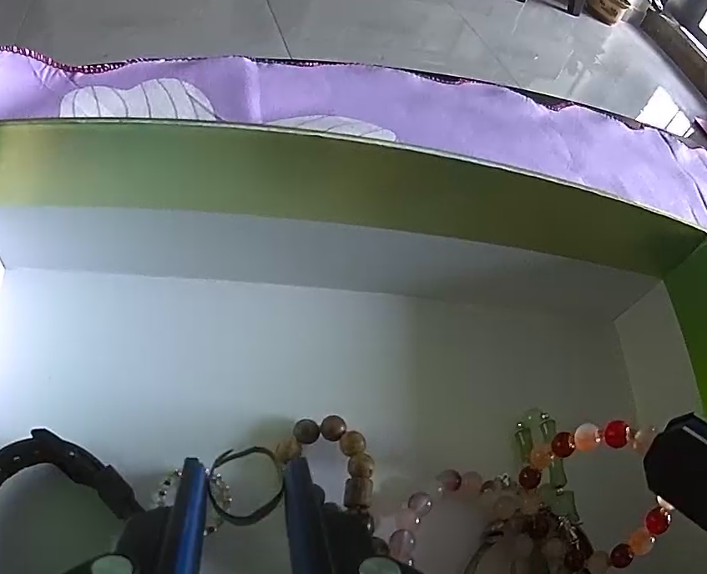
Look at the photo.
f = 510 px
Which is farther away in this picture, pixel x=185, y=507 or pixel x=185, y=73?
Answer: Pixel x=185, y=73
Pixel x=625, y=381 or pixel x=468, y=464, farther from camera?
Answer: Pixel x=625, y=381
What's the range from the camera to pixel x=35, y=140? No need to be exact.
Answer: About 11 cm
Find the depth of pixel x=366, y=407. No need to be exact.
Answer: About 17 cm
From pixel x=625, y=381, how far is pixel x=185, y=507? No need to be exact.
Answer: About 20 cm
